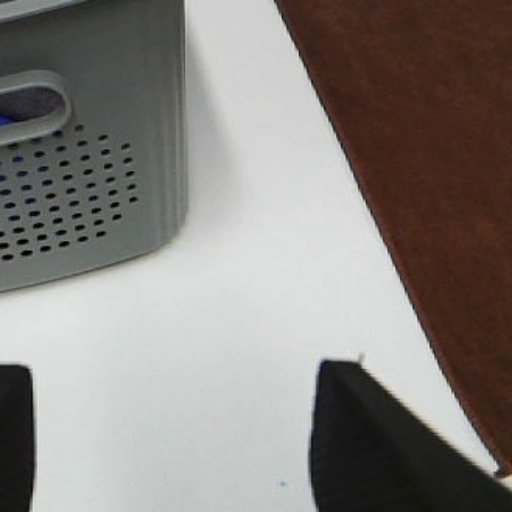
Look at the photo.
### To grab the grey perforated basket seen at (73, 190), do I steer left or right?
left

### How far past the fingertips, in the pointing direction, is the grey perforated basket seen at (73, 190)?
263 millimetres

